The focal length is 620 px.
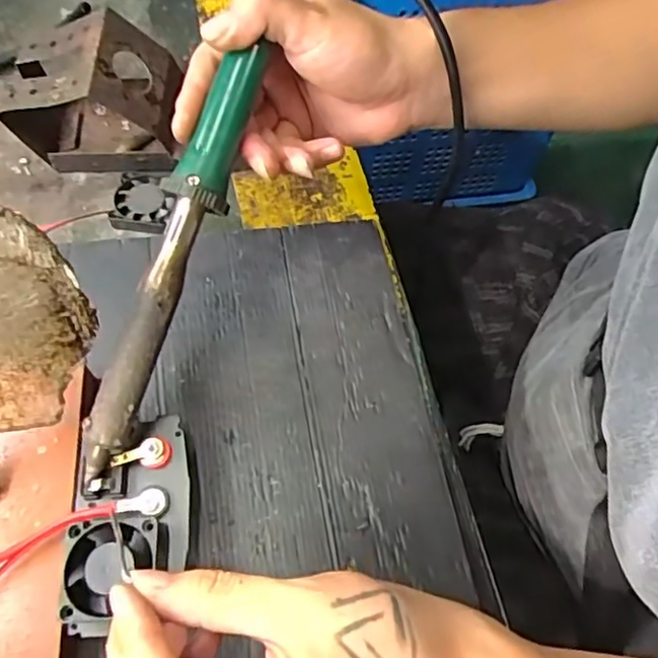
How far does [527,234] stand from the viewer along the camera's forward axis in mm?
551

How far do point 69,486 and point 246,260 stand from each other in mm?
164

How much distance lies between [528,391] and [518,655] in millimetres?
228

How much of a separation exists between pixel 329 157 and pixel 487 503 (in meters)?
0.31

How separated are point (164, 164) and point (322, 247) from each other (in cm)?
12.3

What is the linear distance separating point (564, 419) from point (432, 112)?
217 millimetres

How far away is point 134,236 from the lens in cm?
39.6

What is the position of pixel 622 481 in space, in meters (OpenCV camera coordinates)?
(0.146, 0.076, 0.312)

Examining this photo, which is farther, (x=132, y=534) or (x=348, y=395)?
(x=348, y=395)

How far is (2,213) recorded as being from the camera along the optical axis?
0.726 feet

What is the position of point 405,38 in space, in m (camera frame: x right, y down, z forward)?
(0.038, -0.145, 0.303)

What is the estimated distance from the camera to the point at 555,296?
0.52 metres

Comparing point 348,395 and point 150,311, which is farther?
point 348,395

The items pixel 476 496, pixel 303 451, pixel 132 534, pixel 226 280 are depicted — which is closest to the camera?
pixel 132 534

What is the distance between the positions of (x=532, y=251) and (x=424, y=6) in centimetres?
28.6

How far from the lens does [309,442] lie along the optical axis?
1.122 ft

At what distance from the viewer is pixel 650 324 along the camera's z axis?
0.997ft

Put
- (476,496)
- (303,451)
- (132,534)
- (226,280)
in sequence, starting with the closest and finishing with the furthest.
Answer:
(132,534)
(303,451)
(226,280)
(476,496)

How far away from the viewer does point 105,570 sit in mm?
275

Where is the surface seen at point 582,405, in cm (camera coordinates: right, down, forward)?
(16.4, 4.9, 40.4)

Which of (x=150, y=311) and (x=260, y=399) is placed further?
(x=260, y=399)

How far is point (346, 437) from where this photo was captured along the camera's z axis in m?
0.34

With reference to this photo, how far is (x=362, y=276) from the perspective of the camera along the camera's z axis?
1.275 ft
